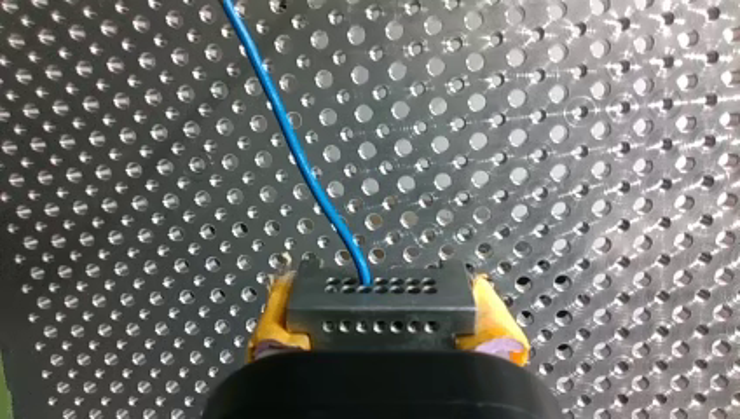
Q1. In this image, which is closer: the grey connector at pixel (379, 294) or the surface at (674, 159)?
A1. the grey connector at pixel (379, 294)

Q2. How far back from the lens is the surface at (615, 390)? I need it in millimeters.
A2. approximately 297 millimeters

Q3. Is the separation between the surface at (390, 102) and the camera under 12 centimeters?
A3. no

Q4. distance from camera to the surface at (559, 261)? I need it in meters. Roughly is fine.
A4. approximately 0.29 meters

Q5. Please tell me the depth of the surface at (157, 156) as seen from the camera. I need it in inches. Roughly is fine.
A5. approximately 12 inches

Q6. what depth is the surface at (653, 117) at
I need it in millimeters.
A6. approximately 263 millimeters

